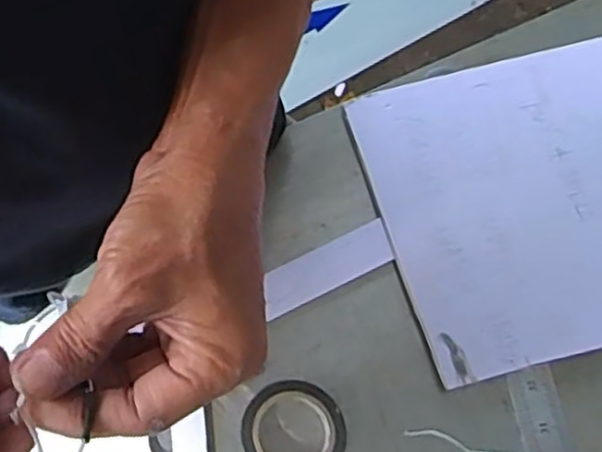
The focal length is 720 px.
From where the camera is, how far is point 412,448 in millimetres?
441

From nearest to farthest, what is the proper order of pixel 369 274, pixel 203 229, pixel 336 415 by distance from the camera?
pixel 203 229 < pixel 336 415 < pixel 369 274

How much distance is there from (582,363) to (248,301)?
0.281 meters

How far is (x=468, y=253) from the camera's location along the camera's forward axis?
47.7cm

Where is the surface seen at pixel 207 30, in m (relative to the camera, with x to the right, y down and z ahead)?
(-0.038, -0.079, 0.288)

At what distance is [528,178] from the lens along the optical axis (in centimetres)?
49.7

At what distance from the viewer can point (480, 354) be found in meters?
0.455

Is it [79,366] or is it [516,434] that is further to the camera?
[516,434]

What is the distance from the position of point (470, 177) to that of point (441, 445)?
0.569 feet

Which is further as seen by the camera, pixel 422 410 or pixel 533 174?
pixel 533 174

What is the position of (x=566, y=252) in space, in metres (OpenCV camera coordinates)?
(0.165, 0.017, 0.480)

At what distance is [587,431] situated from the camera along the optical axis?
45.8cm

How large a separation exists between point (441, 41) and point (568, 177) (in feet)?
3.185

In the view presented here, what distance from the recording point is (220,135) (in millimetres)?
262

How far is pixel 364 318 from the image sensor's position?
1.518ft

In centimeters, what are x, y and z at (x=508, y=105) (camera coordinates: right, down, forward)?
(13.7, -8.1, 50.9)

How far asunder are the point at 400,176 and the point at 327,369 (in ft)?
0.446

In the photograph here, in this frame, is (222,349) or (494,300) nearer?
(222,349)

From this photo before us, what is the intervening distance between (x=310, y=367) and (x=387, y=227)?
10.4 centimetres

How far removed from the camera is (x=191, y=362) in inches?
10.48

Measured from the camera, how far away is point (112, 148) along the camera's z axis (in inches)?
11.38

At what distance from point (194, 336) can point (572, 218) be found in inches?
12.30

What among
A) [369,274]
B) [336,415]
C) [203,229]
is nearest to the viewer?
[203,229]
